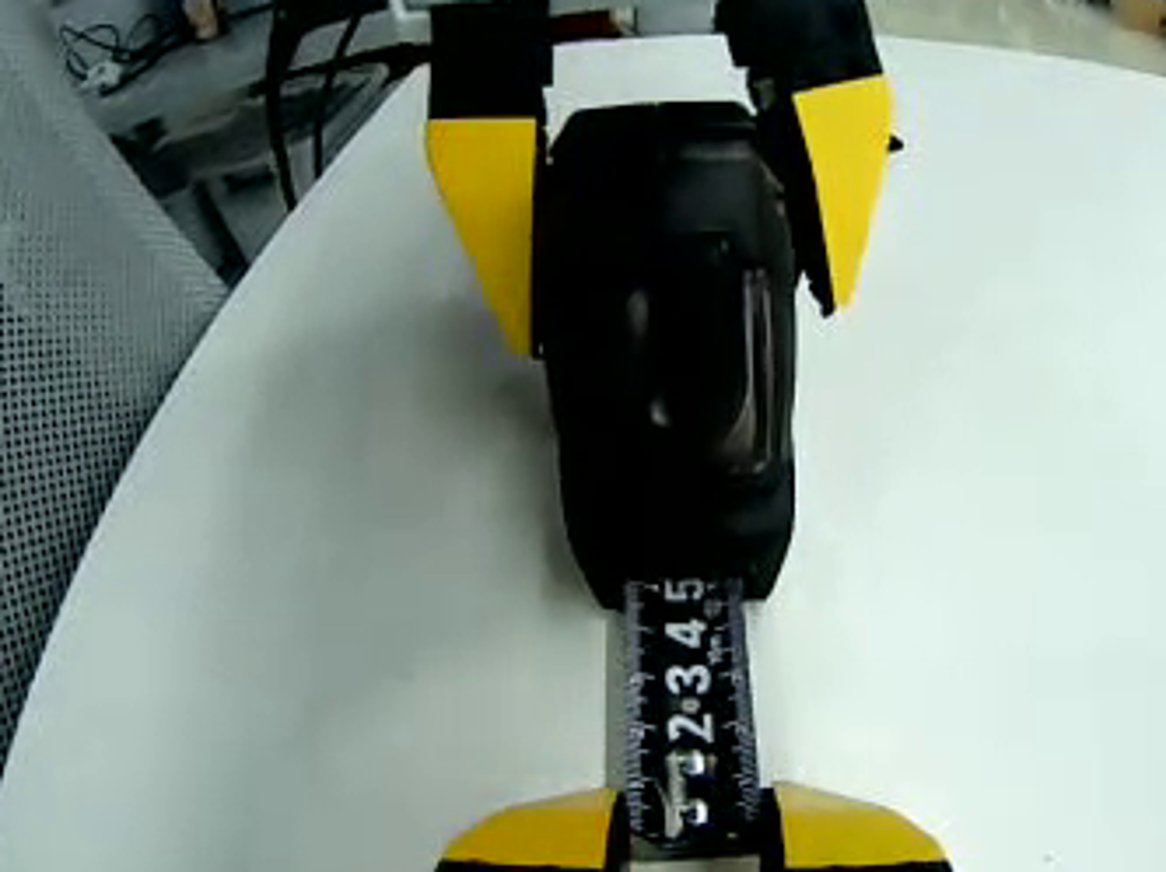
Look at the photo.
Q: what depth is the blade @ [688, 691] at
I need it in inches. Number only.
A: 5.1
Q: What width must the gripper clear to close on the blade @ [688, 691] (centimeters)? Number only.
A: 2.2
